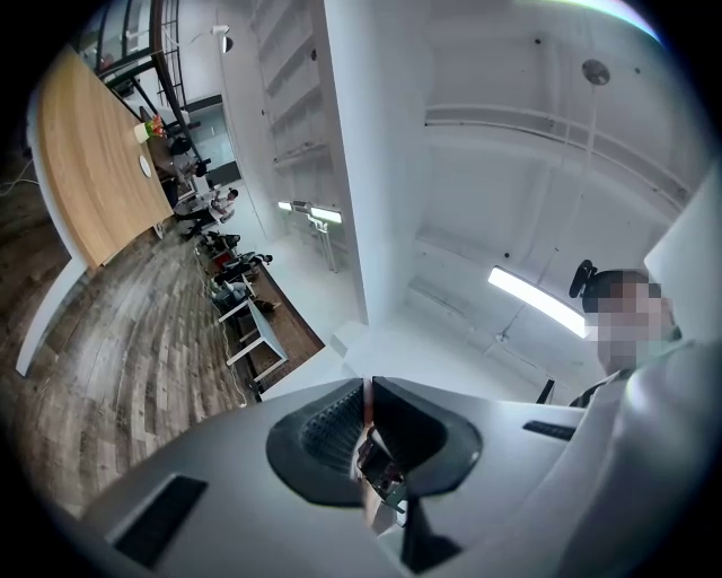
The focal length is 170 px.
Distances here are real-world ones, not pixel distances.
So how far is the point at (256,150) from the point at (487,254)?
7.50 m

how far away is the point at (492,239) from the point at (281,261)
5.44 m

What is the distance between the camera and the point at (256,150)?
4.41 m

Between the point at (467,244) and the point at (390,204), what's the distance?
1.17 m

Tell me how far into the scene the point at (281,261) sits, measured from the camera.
5.13 m

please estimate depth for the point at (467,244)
2.05 m

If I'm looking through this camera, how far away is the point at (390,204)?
1.82 m

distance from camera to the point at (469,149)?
1.38 m

